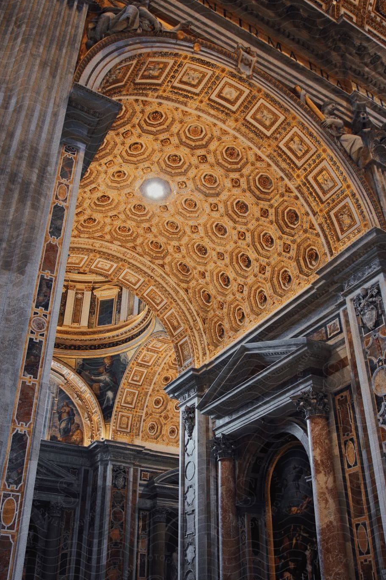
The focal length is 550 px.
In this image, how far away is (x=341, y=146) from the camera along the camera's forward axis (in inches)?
420

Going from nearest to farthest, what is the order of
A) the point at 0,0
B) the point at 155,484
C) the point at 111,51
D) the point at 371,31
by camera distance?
1. the point at 0,0
2. the point at 111,51
3. the point at 371,31
4. the point at 155,484

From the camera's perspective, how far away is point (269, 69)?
1050 centimetres

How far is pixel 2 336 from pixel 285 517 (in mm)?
7912

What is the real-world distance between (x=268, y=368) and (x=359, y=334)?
2.11 meters

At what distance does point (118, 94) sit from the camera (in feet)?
32.6

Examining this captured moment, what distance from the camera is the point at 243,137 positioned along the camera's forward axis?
11064mm

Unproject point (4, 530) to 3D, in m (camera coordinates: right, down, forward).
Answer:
(-1.60, 2.04, 4.60)

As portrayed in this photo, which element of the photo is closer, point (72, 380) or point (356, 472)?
point (356, 472)

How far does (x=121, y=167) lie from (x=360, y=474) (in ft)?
25.2

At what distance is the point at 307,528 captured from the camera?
32.8ft

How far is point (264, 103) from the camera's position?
10.6 m

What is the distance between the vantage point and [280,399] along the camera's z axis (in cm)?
1069

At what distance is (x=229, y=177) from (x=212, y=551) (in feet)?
26.1

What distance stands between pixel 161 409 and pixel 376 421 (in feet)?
38.2

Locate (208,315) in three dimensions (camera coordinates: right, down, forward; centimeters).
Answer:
(39, 66, 1415)

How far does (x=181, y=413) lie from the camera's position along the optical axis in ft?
46.6

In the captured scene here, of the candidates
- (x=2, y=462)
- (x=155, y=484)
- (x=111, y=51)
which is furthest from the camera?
(x=155, y=484)

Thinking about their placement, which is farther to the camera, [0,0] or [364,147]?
[364,147]

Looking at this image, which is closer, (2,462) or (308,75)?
(2,462)

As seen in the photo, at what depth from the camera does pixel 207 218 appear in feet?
42.1

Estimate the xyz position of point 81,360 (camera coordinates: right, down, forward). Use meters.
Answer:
(-3.82, 2.42, 18.96)

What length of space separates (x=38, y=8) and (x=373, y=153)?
6457 millimetres
